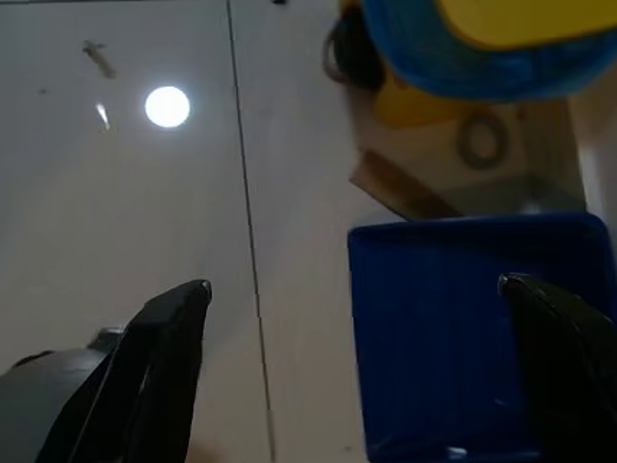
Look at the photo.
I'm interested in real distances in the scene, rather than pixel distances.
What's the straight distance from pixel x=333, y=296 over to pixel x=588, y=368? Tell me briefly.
Approximately 21.8 inches.
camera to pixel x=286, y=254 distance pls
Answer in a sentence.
It's 25.0 inches away.
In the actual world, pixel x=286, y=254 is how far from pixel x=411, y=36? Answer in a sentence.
I get 11.1 inches.
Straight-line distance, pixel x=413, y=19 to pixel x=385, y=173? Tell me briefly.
Just about 9.8 inches.
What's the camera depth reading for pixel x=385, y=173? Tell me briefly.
Roughly 25.8 inches from the viewpoint.
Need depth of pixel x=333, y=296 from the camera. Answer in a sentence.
Its depth is about 24.9 inches.
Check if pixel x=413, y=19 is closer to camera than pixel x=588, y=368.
nope
